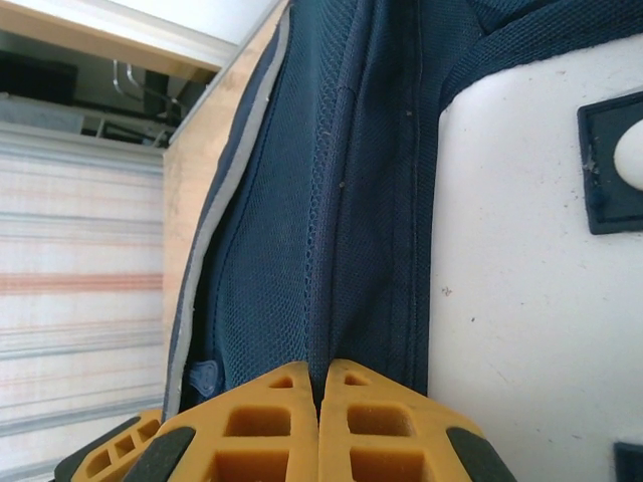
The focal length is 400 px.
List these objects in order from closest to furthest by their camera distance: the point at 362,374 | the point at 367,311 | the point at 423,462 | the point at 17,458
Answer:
the point at 423,462 < the point at 362,374 < the point at 367,311 < the point at 17,458

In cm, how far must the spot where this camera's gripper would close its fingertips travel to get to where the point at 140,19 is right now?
58.8

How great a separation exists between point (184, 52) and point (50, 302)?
46.5 centimetres

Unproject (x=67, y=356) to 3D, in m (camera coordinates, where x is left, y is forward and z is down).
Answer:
(0.424, 0.661, 0.200)

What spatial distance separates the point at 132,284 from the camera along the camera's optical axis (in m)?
0.734

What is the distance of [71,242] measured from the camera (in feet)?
2.257

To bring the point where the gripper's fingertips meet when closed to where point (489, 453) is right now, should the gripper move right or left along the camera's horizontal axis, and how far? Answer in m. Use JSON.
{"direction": "right", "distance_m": 0.024}

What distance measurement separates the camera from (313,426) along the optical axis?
0.212ft

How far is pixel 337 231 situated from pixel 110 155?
30.14 inches

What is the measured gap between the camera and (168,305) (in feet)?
2.261

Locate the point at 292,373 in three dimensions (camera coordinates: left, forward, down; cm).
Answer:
(0.6, 8.4, 2.9)

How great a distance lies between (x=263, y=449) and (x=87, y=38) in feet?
2.134

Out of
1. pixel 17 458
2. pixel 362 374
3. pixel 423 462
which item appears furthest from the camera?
pixel 17 458

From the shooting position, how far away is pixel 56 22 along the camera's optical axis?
508mm

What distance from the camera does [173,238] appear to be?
26.86 inches

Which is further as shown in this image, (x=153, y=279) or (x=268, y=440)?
(x=153, y=279)

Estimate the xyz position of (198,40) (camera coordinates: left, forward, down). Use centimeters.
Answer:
(17.8, 57.9, -29.2)

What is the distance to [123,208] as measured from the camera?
2.439 ft

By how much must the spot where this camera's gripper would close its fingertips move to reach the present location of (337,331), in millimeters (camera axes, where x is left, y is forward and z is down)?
(-4, 5, -11)

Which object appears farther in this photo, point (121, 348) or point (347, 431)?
point (121, 348)

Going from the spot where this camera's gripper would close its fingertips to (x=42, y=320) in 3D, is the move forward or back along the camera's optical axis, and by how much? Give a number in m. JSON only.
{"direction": "forward", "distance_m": 0.555}

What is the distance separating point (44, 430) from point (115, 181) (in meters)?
0.434

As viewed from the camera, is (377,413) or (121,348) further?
(121,348)

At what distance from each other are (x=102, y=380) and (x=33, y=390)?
98 millimetres

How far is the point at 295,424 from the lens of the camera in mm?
65

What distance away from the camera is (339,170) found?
0.353 feet

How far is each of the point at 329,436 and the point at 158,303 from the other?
30.15 inches
